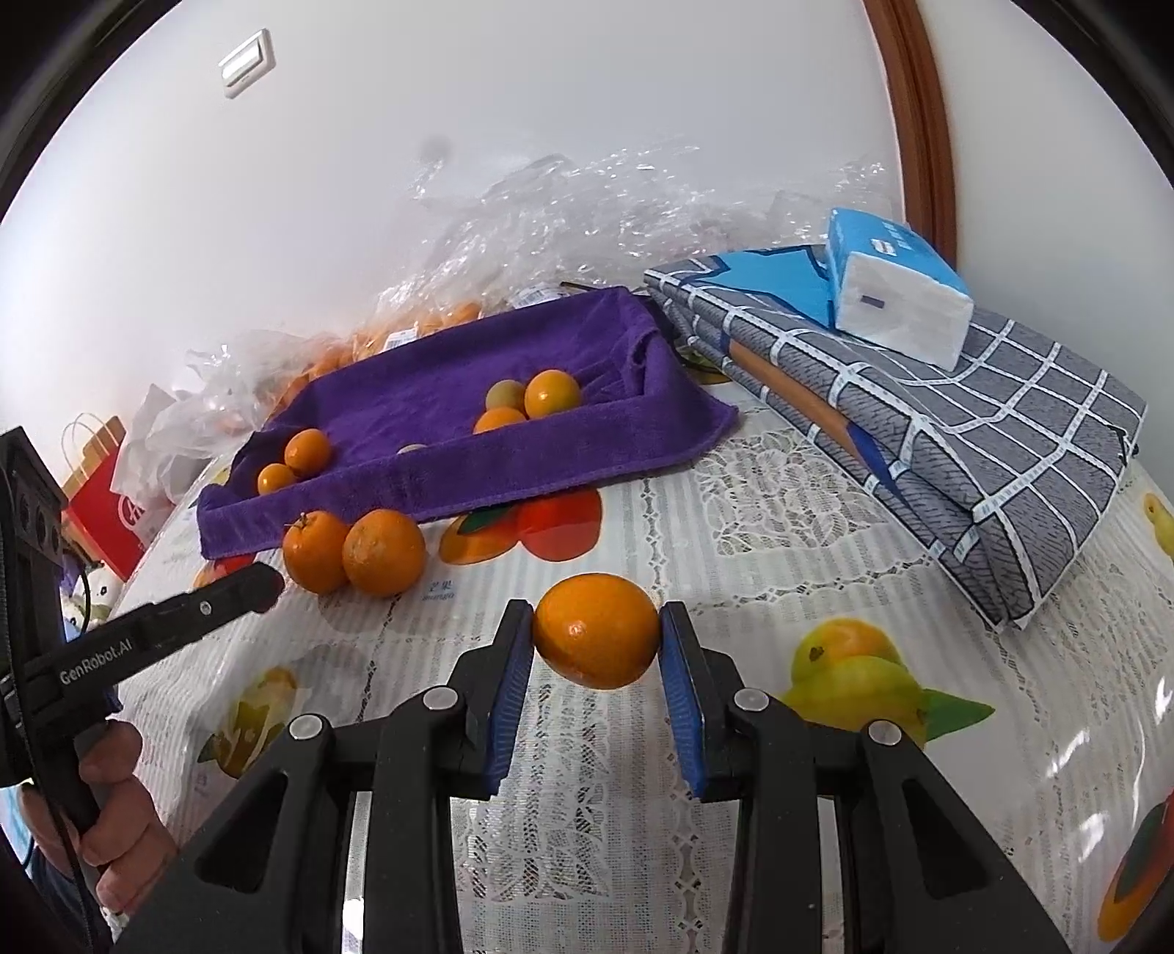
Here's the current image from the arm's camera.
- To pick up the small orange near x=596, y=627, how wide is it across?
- Maybe 0.032 meters.
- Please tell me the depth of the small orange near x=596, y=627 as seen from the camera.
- The camera is 0.104 meters from the small orange near x=596, y=627.
